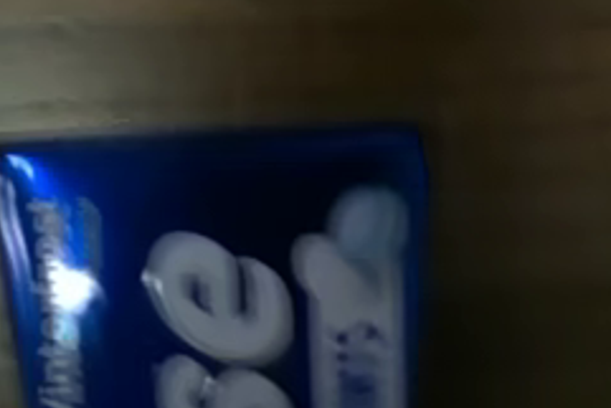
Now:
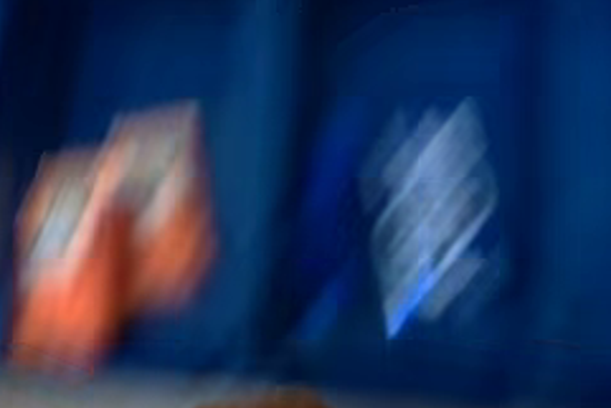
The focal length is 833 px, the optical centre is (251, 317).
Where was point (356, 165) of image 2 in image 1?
out of view
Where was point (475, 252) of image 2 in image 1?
out of view
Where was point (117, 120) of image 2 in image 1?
out of view
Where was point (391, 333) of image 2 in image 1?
out of view
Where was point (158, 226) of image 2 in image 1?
out of view
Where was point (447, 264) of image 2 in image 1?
out of view
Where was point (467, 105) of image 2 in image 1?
out of view
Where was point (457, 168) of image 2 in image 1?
out of view
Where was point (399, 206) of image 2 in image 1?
out of view
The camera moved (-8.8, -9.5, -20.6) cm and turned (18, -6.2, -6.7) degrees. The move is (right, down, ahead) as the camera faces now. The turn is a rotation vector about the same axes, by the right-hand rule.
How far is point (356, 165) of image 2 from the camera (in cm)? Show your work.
Same point in image 1: out of view, so can't triangulate
Depth ~ 31.9 cm
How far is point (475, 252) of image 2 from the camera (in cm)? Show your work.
Same point in image 1: out of view, so can't triangulate
Depth ~ 30.9 cm
